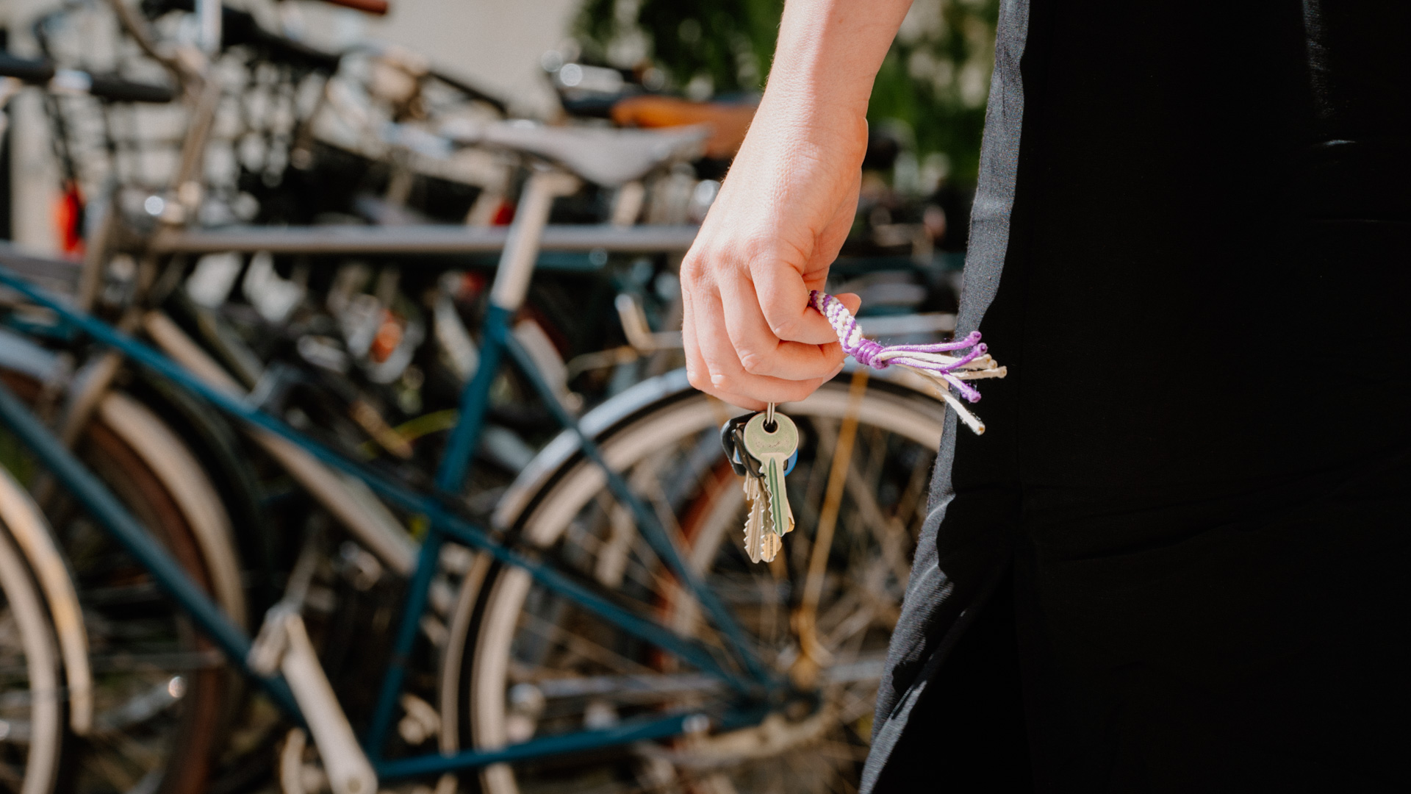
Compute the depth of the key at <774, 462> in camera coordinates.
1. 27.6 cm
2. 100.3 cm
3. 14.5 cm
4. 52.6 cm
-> 4
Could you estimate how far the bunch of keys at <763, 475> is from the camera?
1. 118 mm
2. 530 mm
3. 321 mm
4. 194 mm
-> 2
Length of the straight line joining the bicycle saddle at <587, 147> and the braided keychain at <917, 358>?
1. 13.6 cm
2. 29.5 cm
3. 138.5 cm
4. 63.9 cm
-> 4
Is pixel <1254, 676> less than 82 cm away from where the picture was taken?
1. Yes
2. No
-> 1
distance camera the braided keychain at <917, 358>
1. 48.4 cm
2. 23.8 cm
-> 1
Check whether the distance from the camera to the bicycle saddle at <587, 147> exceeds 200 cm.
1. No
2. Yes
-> 1
